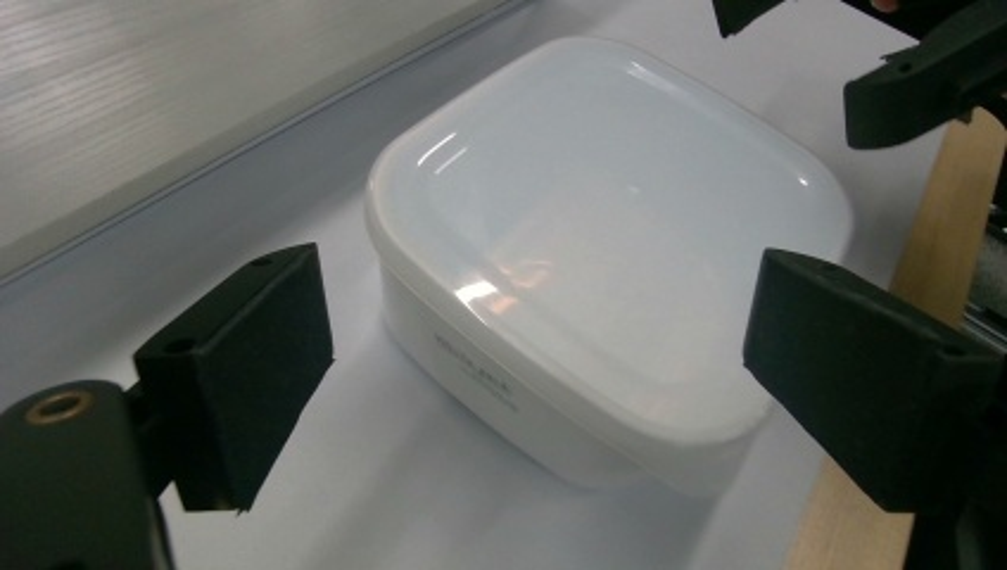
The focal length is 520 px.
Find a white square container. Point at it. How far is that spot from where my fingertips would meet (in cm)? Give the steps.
Where the fingertips would meet: pixel (549, 294), depth ~ 11.2 cm
White square container: pixel (583, 200), depth ~ 13.8 cm
Forward = object depth - fingertip depth = 13.8 - 11.2 = 2.6 cm
Right of the fingertips ~ 1.1 cm
Down from the fingertips ~ -2.5 cm
Total distance = sqrt(forward**2 + right**2 + down**2) = sqrt(2.6**2 + 1.1**2 + (-2.5)**2) = 3.8 cm
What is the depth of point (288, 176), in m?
0.205
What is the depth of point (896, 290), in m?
0.233
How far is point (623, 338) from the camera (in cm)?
11.7
